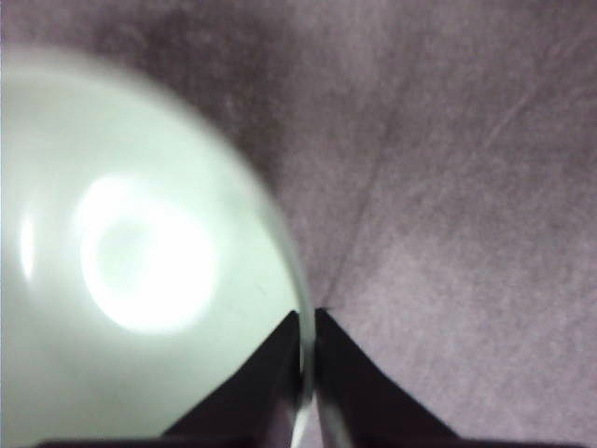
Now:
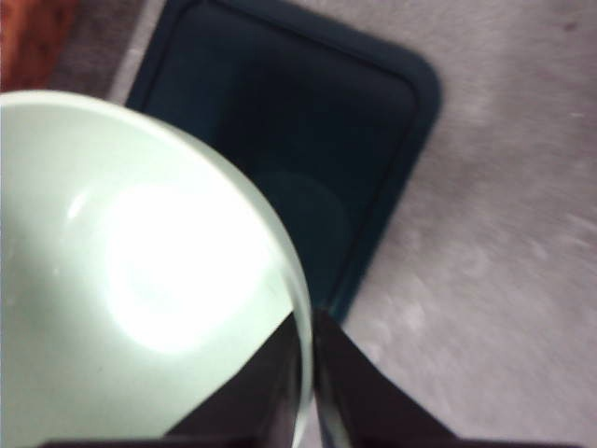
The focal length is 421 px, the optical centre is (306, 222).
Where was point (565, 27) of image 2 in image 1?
out of view
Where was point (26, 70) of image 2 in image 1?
out of view
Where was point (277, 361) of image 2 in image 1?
on the gripper
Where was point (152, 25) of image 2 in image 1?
out of view
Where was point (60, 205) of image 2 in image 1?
out of view
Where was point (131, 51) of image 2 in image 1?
out of view
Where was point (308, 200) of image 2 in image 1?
out of view
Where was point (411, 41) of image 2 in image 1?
out of view
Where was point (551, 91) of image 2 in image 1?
out of view
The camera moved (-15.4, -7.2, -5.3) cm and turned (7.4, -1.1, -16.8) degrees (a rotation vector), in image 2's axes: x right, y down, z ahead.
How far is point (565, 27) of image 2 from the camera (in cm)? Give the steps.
In image 1: out of view, so can't triangulate
Depth ≈ 20.6 cm
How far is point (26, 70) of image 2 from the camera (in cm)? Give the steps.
In image 1: out of view, so can't triangulate
Depth ≈ 23.0 cm
